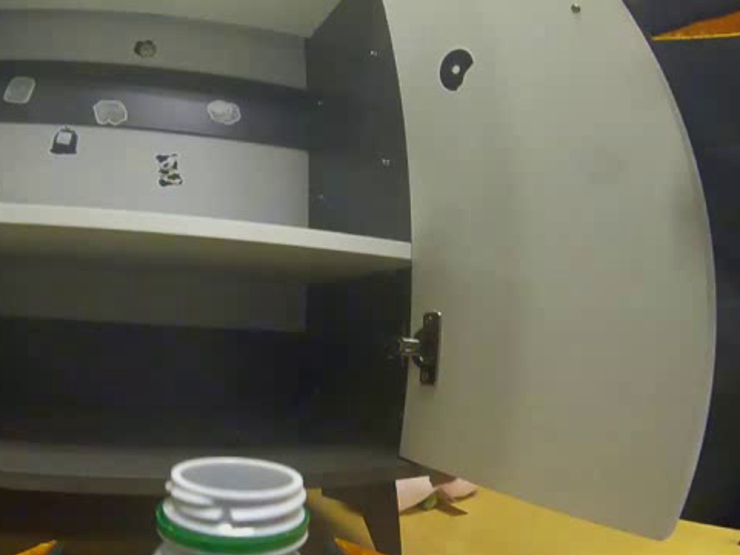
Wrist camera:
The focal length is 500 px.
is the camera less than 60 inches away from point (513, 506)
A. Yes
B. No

A

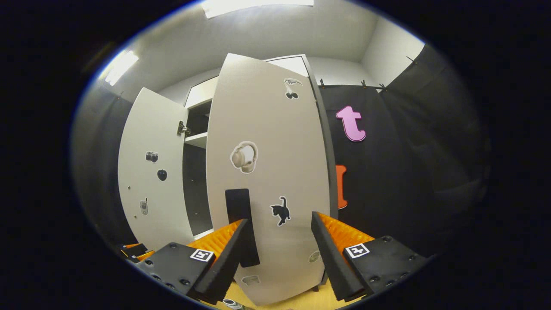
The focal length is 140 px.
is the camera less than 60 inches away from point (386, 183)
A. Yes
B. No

A

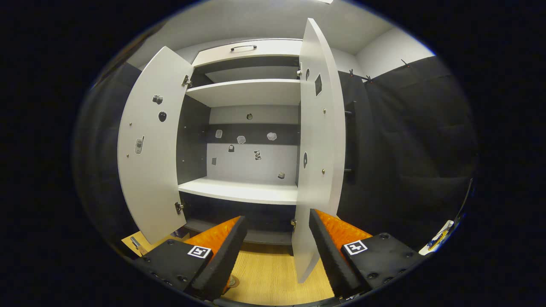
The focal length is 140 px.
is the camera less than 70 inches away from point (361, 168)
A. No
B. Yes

B

